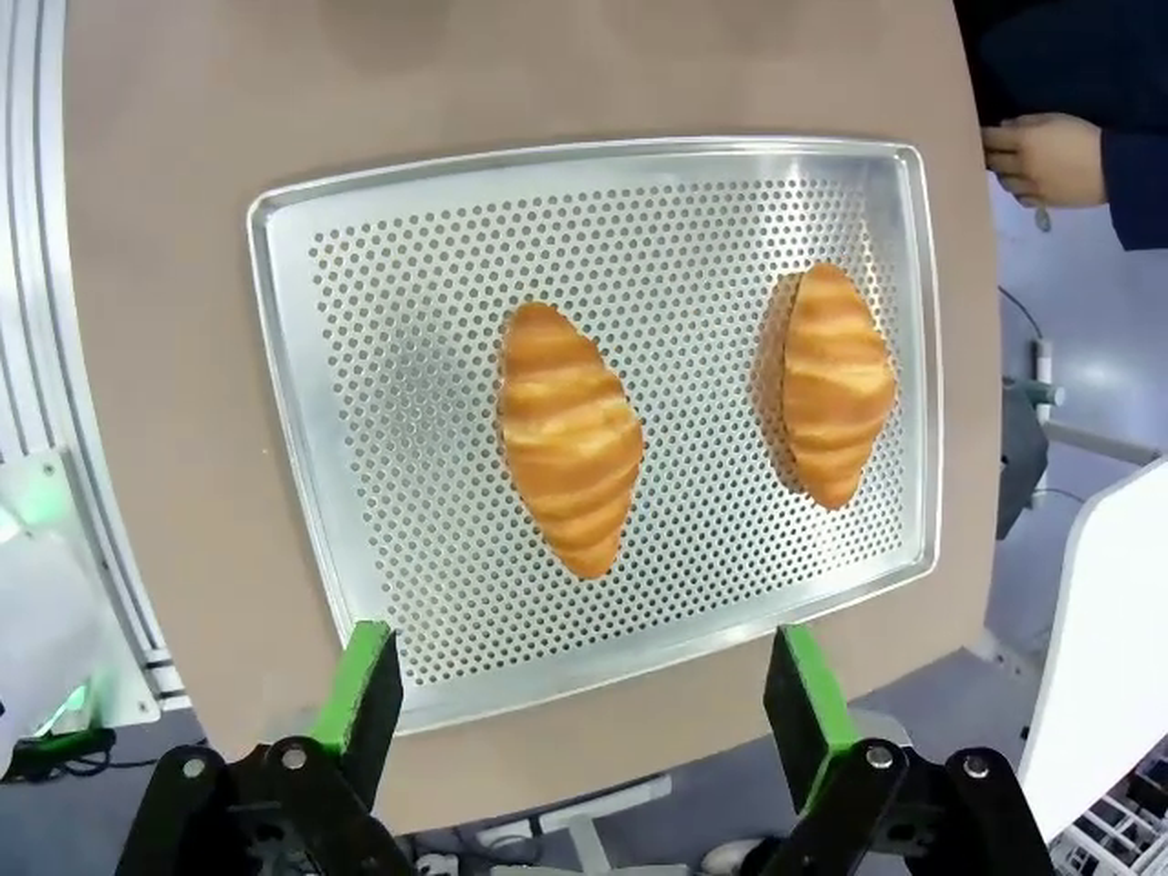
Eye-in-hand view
Perspective aside, which is smaller, the perforated metal tray at x=395, y=272 or the croissant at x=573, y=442?
croissant
To get to the croissant, does the perforated metal tray at x=395, y=272 need to travel up or down in the frame?
down
To reach the croissant, which way would the perforated metal tray at x=395, y=272 need to slide across the image, right or left?
right
